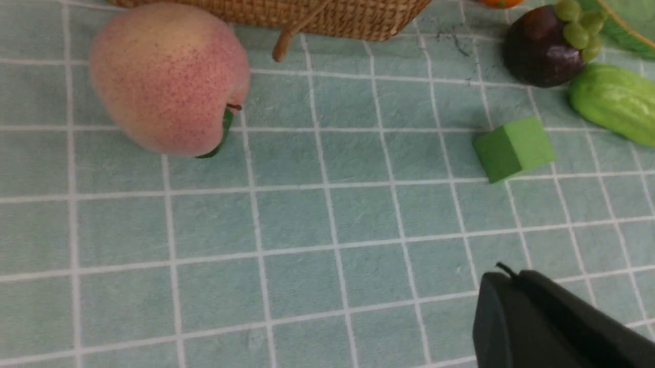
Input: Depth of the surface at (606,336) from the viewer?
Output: It's about 86 millimetres away.
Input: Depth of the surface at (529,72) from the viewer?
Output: It's about 368 millimetres away.
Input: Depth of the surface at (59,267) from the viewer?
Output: It's about 242 millimetres away.
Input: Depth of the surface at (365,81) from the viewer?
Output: It's about 346 millimetres away.
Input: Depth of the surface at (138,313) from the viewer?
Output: It's about 247 millimetres away.
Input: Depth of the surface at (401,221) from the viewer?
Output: It's about 318 millimetres away.
